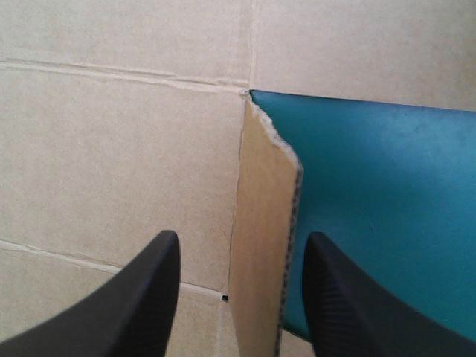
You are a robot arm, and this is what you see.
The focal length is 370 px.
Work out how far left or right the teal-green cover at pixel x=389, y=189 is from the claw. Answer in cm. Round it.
Looks like 6cm to the right.
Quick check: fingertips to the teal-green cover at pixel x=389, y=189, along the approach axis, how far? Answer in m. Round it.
0.04m in the pointing direction.
